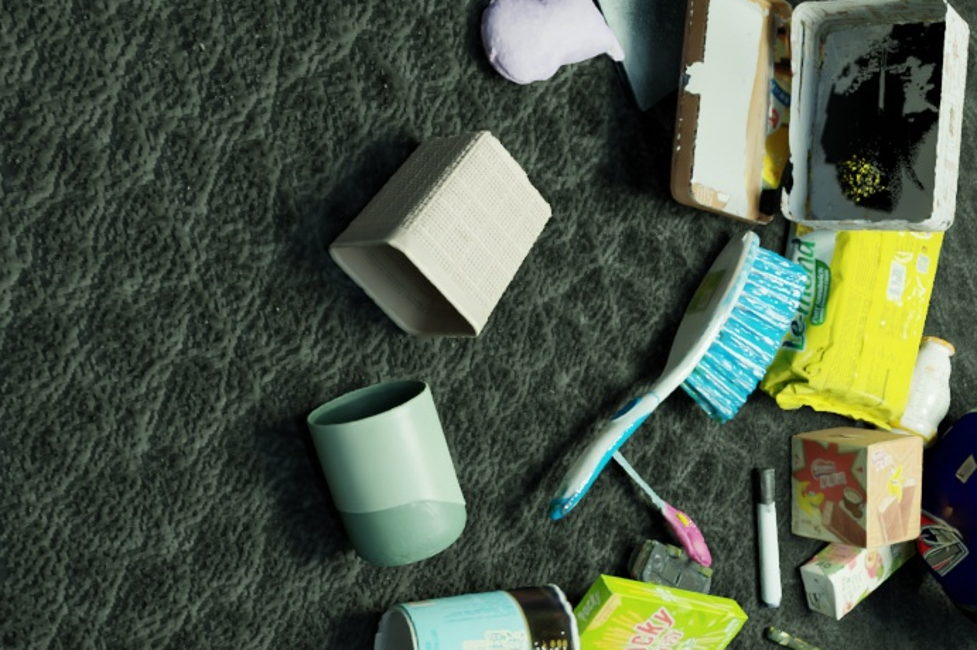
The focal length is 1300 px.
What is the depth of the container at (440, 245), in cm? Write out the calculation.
Edge pixels: (519, 163), (384, 313)
Real size parallel to the image plane ≈ 13.5 cm
Apparent size = √((519 − 384)² + (313 − 163)²) = 202 px
Depth = focal length × real size / apparent size = 1300 × 13.5 / 202 = 86.9 cm
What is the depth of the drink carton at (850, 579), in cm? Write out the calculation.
Edge pixels: (822, 614), (911, 540)
Real size parallel to the image plane ≈ 11.1 cm
Apparent size = √((911 − 822)² + (614 − 540)²) = 116 px
Depth = focal length × real size / apparent size = 1300 × 11.1 / 116 = 124.4 cm
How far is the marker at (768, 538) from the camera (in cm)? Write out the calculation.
Edge pixels: (763, 468), (772, 608)
Real size parallel to the image plane ≈ 12.6 cm
Apparent size = √((772 − 763)² + (608 − 468)²) = 140 px
Depth = focal length × real size / apparent size = 1300 × 12.6 / 140 = 117.0 cm
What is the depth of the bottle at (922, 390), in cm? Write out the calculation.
Edge pixels: (947, 341), (912, 434)
Real size parallel to the image plane ≈ 9.6 cm
Apparent size = √((947 − 912)² + (434 − 341)²) = 99 px
Depth = focal length × real size / apparent size = 1300 × 9.6 / 99 = 126.1 cm
